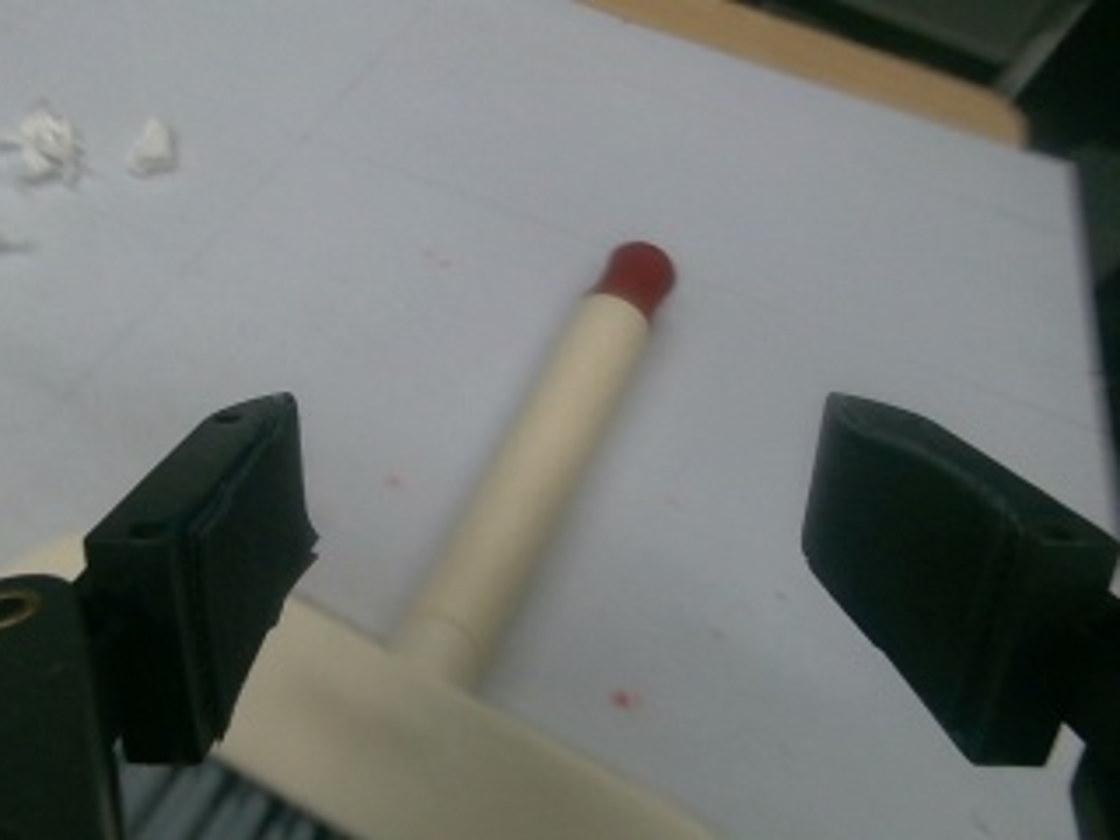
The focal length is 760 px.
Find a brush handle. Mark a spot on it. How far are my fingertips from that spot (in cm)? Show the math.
Where the fingertips would meet: pixel (556, 464), depth: about 11.2 cm
Brush handle: pixel (453, 628), depth: about 16.9 cm
Forward = object depth - fingertip depth = 16.9 - 11.2 = 5.7 cm
Right of the fingertips: about -1.8 cm
Down from the fingertips: about 4.0 cm
Total distance = sqrt(forward^2 + right^2 + down^2) = sqrt(5.7^2 + (-1.8)^2 + 4.0^2) = 7.2 cm
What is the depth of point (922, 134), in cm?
32.2
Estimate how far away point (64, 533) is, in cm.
17.2
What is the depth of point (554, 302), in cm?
23.6
